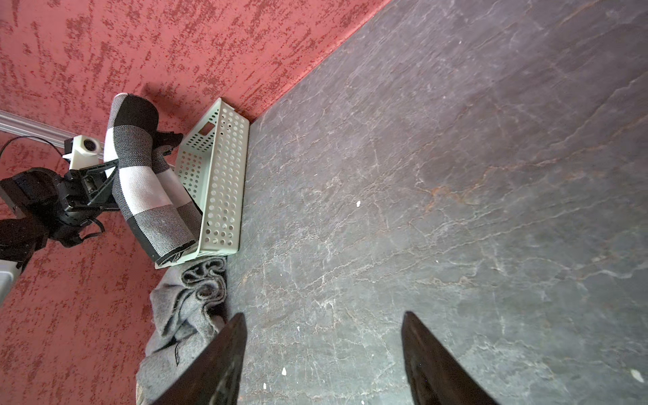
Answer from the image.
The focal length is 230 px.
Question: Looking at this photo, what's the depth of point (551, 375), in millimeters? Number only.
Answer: 159

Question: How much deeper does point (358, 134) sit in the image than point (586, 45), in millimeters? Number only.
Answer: 144

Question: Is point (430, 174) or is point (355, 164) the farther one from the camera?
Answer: point (355, 164)

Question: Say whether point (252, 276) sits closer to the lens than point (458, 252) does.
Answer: no

